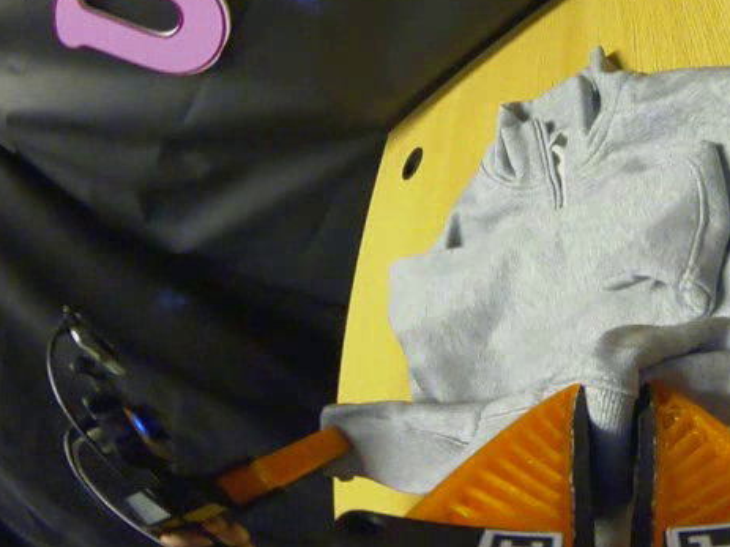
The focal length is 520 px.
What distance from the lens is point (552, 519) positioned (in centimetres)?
8.2

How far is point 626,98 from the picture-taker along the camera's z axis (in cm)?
32.7

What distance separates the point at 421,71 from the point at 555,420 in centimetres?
64.5

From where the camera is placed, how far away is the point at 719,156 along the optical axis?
244 mm

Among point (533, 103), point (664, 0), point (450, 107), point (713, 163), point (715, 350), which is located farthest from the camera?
point (450, 107)

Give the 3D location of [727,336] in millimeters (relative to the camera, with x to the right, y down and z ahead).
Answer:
(106, 27, 125)

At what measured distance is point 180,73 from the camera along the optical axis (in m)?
0.641

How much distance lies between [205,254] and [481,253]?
68.9 centimetres

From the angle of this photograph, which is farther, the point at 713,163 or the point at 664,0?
the point at 664,0

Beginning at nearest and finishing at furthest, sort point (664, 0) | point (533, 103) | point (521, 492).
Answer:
point (521, 492), point (664, 0), point (533, 103)

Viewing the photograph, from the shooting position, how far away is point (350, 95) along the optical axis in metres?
0.705

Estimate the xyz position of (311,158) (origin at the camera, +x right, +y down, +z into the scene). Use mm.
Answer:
(-97, -207, 832)

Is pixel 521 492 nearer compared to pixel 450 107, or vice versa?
pixel 521 492

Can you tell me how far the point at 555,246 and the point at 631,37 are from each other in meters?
0.252

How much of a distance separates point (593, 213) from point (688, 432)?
27.9 cm

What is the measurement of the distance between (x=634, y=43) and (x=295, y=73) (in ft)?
1.469

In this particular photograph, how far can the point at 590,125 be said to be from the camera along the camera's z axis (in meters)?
0.369

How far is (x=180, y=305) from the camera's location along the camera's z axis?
0.988 m

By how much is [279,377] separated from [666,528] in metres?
1.165

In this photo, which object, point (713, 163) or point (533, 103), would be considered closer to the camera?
point (713, 163)

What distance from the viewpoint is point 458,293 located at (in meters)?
0.422

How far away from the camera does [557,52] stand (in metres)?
0.480

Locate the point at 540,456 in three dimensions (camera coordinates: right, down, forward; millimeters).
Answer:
(34, 47, 102)
